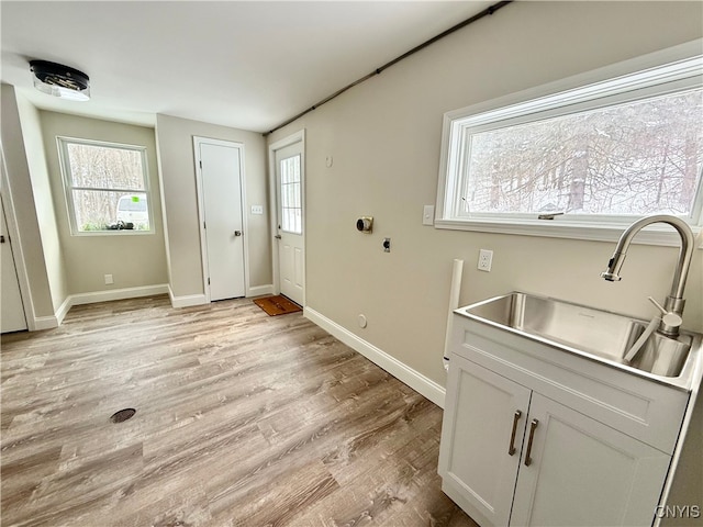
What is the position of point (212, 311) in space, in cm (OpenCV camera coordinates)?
(-181, 62, 360)

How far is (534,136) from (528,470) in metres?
1.55

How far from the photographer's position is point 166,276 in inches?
166

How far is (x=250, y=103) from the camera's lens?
283 centimetres

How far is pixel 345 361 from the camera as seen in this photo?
246 cm

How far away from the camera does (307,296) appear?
11.2ft

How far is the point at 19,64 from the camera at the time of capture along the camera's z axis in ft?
6.95

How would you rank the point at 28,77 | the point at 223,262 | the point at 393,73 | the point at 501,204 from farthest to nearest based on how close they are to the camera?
the point at 223,262
the point at 28,77
the point at 393,73
the point at 501,204

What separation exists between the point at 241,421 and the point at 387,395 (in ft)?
3.29

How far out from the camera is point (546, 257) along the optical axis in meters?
1.36

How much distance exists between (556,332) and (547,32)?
1410 millimetres

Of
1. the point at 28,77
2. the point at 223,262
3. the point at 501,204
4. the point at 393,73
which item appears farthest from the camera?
the point at 223,262

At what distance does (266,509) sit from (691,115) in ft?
7.90

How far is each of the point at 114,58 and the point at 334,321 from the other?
2.80 metres

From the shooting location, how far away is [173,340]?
2.77 metres

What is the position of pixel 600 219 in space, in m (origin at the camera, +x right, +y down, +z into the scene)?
(1.15, -0.21, 1.27)

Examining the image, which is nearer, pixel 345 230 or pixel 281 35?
pixel 281 35

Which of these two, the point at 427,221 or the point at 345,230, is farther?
the point at 345,230

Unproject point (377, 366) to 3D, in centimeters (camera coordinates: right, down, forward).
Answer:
(23, 90, 240)

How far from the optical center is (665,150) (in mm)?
1131

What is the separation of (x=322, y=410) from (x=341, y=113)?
96.5 inches

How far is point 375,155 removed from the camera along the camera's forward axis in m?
2.21

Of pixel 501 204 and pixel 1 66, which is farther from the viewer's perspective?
pixel 1 66
